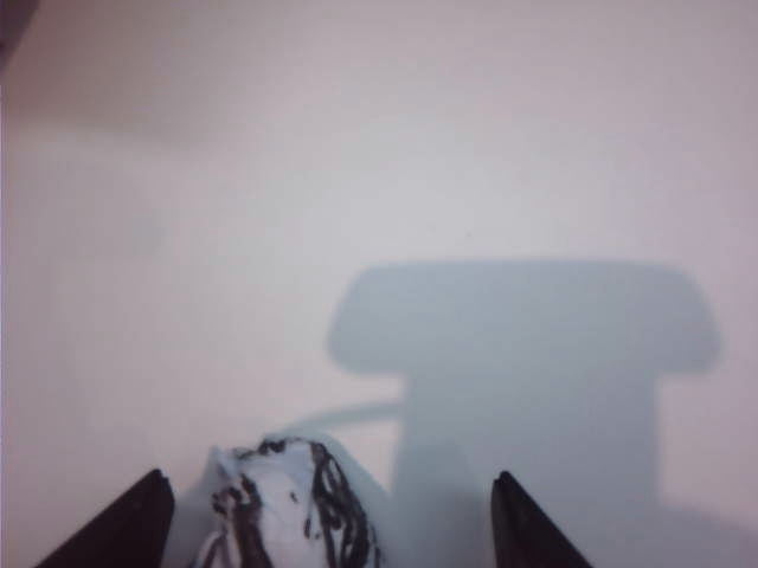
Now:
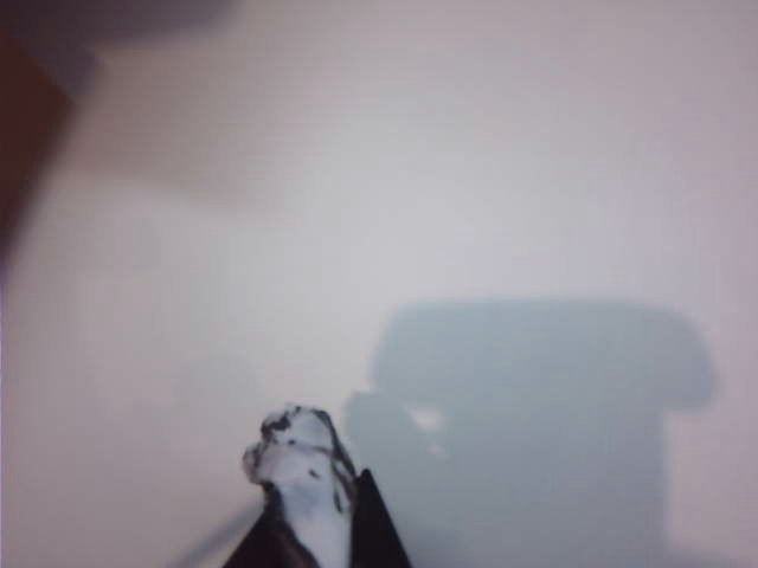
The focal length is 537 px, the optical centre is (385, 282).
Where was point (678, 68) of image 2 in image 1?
out of view
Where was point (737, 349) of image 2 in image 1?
[734, 276]
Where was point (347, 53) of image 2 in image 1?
out of view
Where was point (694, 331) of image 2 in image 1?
[686, 258]
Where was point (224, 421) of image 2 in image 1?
[159, 380]
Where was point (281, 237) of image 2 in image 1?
[217, 169]
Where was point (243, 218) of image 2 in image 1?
[173, 149]
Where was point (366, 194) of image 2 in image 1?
[314, 117]
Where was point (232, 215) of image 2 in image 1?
[161, 147]
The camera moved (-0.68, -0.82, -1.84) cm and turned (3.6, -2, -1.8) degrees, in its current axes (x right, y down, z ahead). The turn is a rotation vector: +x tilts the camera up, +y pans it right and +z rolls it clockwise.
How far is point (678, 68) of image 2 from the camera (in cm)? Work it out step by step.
Match in image 1: out of view, so can't triangulate
Depth: about 16.1 cm
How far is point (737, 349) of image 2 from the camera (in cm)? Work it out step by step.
Match in image 1: (734, 276)
Lens distortion: small
Without the rotation = (734, 276) rotated by (-3.6, 2, 1.8) degrees = (761, 322)
Shift in y = 322 - 349 = -27 px
Pixels from centre = 322 - 282 = 40 px
Depth = (focal length * move down - pixels from centre * move ahead) / shift = (537 * (-0.82) - 40 * (-1.84)) / (-27) = (-440.34 - (-73.6)) / (-27) = -366.74 / (-27) = 13.6 cm
